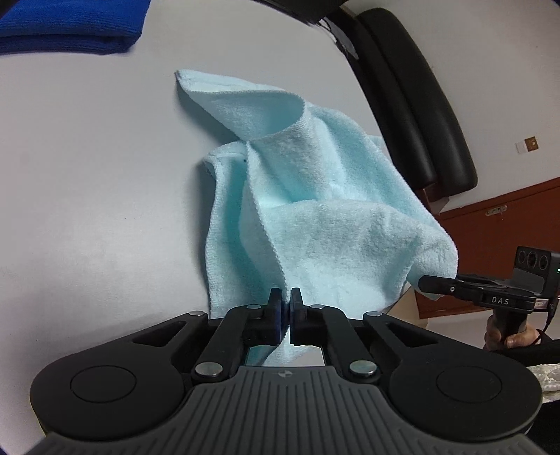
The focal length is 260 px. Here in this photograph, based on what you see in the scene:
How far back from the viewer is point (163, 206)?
15.0cm

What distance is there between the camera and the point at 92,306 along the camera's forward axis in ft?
0.35

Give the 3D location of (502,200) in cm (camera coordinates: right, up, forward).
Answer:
(166.8, 23.2, 152.1)

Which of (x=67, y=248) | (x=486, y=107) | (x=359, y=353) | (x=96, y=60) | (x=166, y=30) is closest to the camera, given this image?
(x=359, y=353)

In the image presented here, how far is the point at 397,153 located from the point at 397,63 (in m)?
0.76

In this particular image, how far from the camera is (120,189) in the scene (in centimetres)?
13.2

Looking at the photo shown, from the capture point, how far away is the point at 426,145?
1.61 meters

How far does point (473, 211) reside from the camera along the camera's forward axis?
170.5 cm

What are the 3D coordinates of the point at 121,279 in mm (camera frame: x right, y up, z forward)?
(-91, -27, 122)

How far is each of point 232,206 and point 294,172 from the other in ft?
0.15

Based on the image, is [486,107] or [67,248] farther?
[486,107]

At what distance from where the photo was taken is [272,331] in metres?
0.10

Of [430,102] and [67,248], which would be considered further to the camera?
[430,102]

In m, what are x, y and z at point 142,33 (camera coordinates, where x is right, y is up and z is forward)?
(-0.127, 0.173, 0.155)

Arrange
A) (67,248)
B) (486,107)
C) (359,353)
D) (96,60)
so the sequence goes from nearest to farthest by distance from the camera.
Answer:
(359,353), (67,248), (96,60), (486,107)

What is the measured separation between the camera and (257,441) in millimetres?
37

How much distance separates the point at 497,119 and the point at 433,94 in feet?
1.86

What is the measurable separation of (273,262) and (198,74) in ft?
0.56

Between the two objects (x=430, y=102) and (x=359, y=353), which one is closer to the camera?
(x=359, y=353)

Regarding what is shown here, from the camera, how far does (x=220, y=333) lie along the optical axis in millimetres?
81

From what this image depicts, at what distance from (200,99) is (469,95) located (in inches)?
86.56

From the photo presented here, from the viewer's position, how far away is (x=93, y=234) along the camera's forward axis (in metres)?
0.12

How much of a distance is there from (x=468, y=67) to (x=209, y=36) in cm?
220.9
